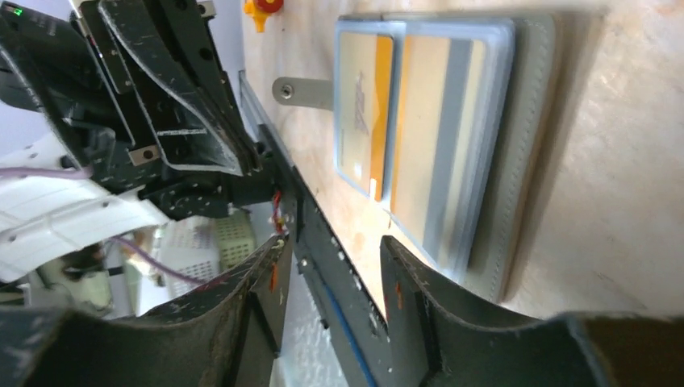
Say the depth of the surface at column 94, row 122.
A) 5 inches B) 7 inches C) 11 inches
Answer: C) 11 inches
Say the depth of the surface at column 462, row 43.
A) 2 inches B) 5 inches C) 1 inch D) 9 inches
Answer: B) 5 inches
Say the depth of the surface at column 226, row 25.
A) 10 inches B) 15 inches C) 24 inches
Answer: C) 24 inches
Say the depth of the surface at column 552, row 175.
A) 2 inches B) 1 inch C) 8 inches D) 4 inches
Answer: D) 4 inches
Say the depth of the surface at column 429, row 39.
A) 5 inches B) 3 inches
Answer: A) 5 inches
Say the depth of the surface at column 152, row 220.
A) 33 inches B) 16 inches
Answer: B) 16 inches
